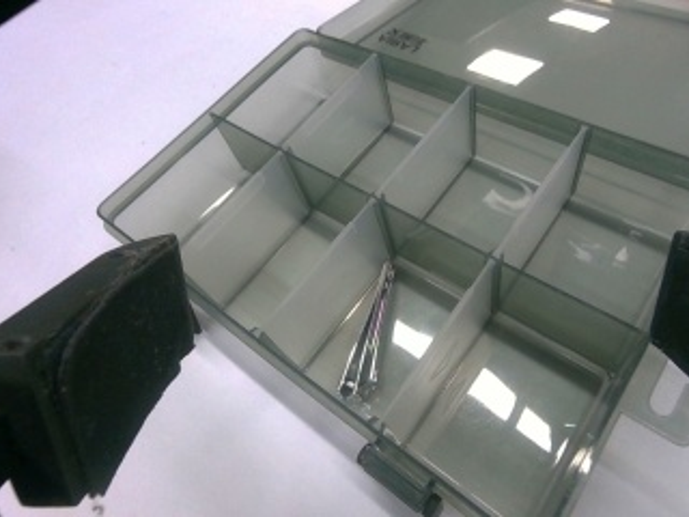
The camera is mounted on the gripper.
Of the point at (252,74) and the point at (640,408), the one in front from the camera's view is the point at (640,408).
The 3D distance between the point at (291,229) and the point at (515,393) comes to 118 millimeters.
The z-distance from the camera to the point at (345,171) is 229 millimeters.
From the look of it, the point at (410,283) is 191 millimeters from the camera.
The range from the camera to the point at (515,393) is 160 millimeters.
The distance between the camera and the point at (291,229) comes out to 217 millimeters.
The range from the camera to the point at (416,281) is 191 millimeters.
